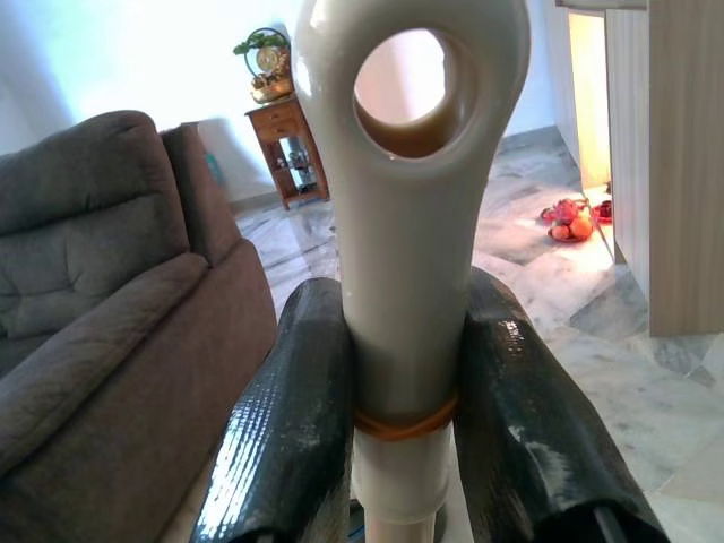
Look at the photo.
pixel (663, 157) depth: 0.929 m.
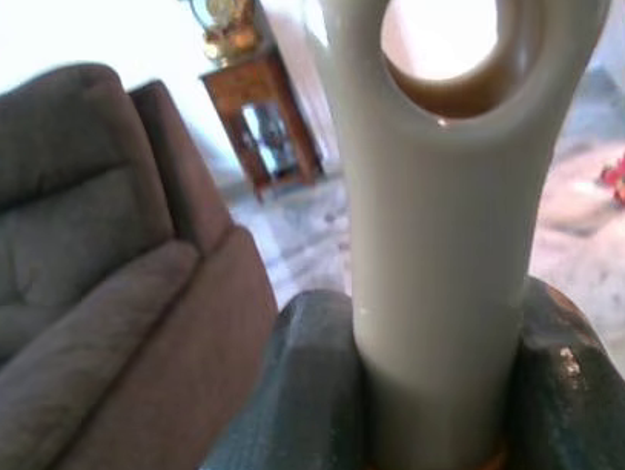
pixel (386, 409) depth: 0.074 m.
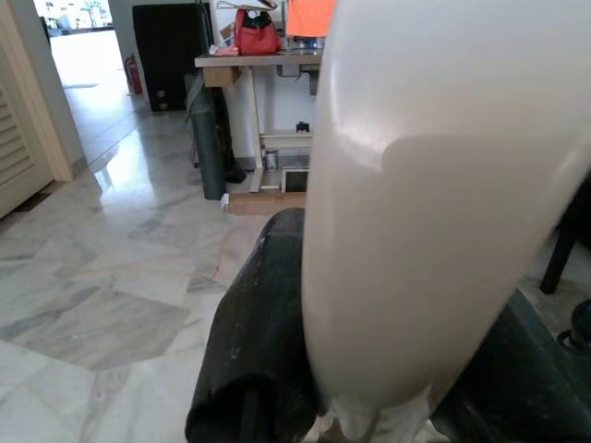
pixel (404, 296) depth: 0.061 m.
